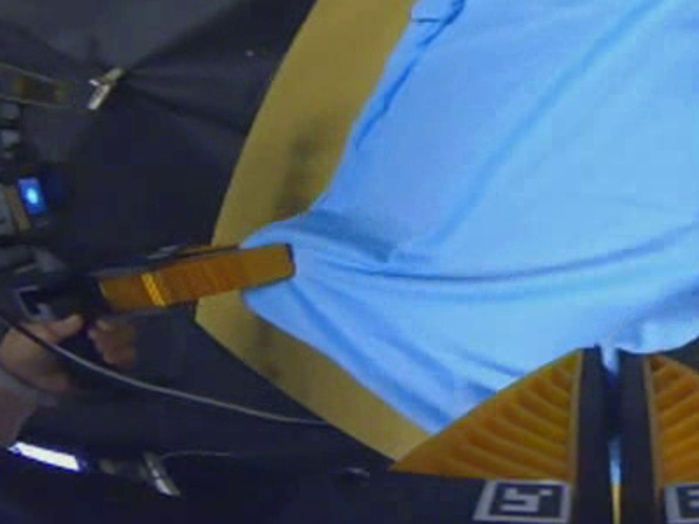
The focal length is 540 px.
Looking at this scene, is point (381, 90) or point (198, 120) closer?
point (381, 90)

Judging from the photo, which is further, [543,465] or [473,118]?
[473,118]

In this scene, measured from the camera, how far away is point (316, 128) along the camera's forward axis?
58.7cm

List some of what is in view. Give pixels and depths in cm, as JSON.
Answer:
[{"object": "shirt", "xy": [626, 141], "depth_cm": 21.7}]

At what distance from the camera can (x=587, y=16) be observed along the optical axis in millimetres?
260

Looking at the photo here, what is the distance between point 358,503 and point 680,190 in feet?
0.629

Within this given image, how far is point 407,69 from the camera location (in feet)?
1.378

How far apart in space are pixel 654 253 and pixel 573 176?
6.9 cm

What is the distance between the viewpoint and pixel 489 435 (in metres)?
0.109

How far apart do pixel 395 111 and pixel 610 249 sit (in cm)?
25.5

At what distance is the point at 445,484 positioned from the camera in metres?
0.088

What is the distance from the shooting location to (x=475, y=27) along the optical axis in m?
0.359

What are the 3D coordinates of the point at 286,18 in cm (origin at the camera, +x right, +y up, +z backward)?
(-15.0, 44.9, -83.4)

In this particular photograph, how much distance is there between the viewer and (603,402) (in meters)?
0.114

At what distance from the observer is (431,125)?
364 mm

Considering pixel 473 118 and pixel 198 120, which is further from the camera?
pixel 198 120

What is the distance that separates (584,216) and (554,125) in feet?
0.215

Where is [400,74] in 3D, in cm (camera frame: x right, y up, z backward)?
(3.6, 17.6, -42.4)
